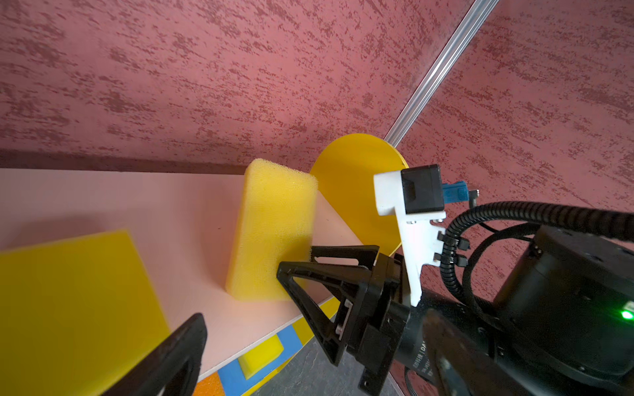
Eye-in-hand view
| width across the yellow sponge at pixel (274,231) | 7 cm |
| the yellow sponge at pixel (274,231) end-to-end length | 11 cm |
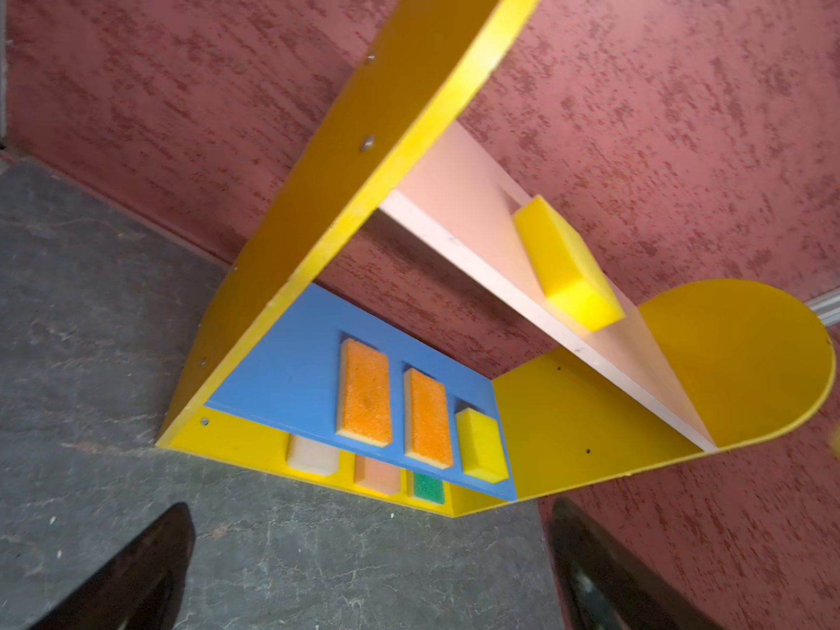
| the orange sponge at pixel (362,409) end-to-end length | 12 cm |
